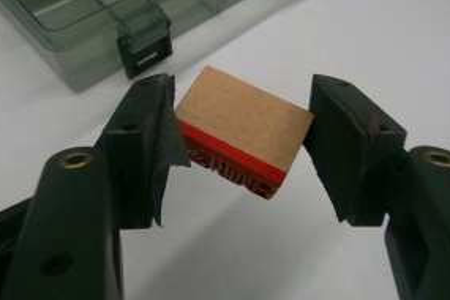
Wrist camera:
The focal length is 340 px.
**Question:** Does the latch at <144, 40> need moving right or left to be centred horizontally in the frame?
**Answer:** right

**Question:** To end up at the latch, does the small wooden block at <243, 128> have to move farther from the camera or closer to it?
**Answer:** farther

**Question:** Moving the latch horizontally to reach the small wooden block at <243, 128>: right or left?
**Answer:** right

